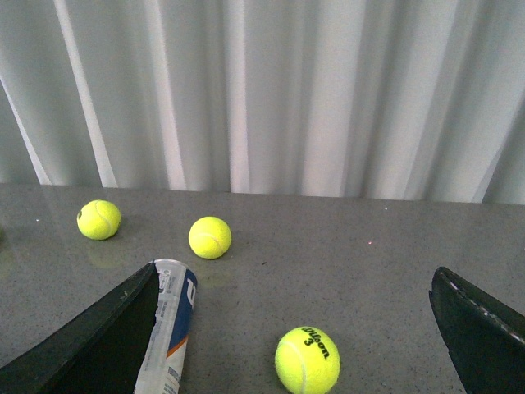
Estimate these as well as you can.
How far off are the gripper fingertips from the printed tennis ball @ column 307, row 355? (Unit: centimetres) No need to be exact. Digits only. 25
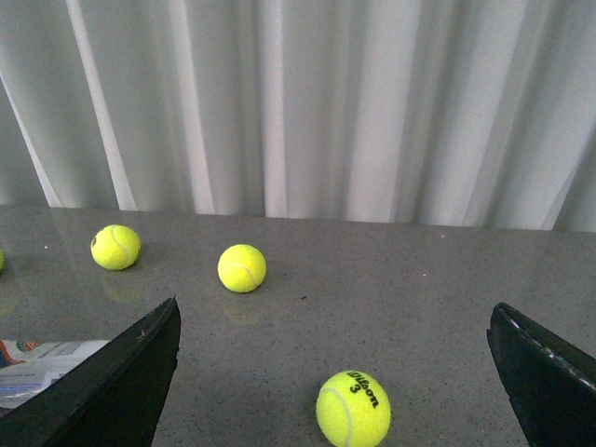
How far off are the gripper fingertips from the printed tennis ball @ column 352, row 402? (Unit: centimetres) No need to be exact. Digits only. 24
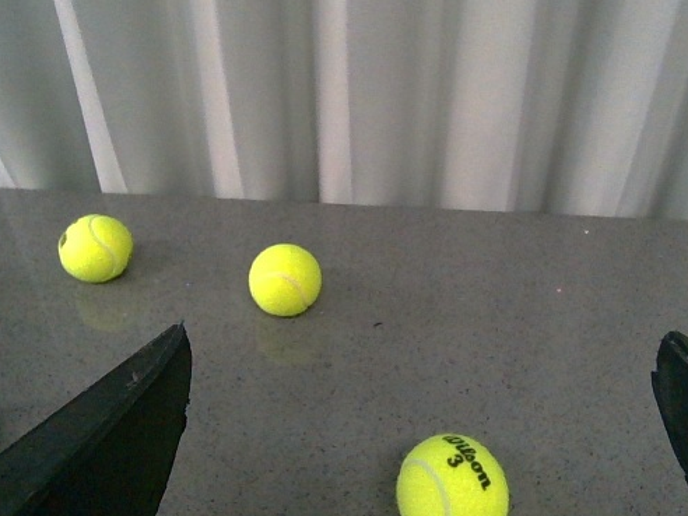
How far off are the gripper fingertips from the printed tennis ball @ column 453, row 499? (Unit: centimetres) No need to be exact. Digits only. 24
